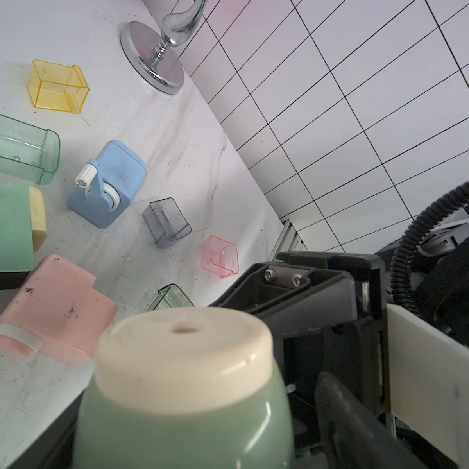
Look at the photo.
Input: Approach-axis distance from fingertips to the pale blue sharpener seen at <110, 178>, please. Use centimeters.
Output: Around 20.8 cm.
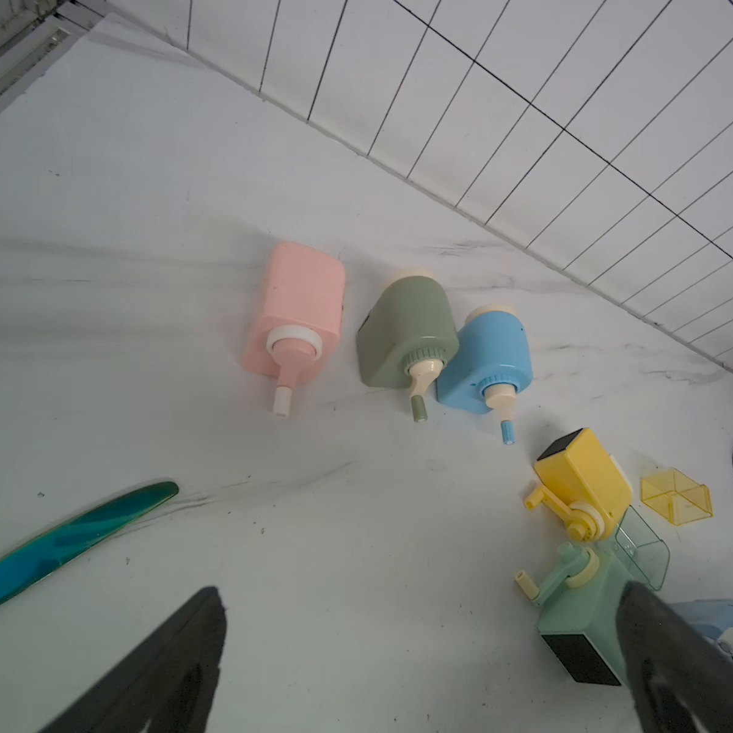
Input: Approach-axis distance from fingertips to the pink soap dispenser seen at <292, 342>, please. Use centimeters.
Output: Around 17.5 cm.
